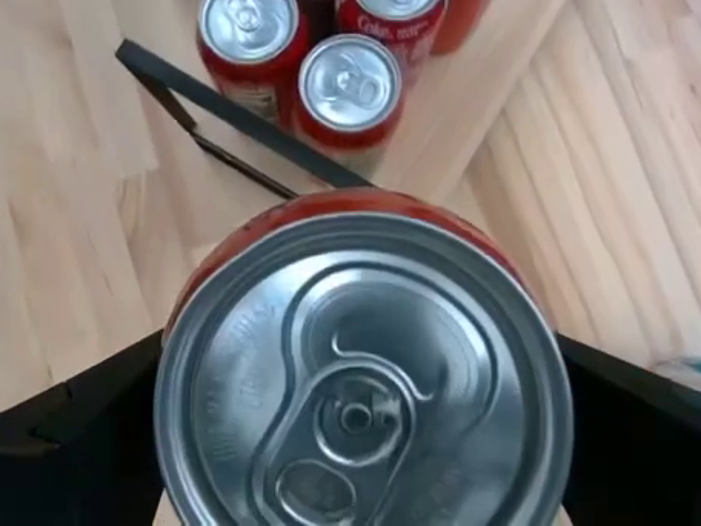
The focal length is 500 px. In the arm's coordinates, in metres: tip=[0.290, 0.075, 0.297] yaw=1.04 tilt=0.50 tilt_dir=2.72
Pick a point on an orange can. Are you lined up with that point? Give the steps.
Orange can: pixel (362, 380)
Going straight down, the gripper lands at: (357, 337)
Gap right in the picture ≈ 0.000 m
Gap up in the picture ≈ -0.006 m
Picture right, in the arm's axes = (cos(yaw), sin(yaw)) = (cos(1.04), sin(1.04)) = (0.506, 0.862)
Picture up, in the arm's axes = (-sin(yaw), cos(yaw)) = (-0.862, 0.506)
Move = gap right · picture right + gap up · picture up = 0.000 · (0.506, 0.862) + (-0.006) · (-0.862, 0.506) = (0.005, -0.003) m
Target = tip + move = (0.290, 0.075) + (0.005, -0.003) = (0.295, 0.072) m
Distance to move = √(0.005² + (-0.003)²) = 0.006 m
Lined up (within 0.02 m)? 0.006 < 0.02, so yes
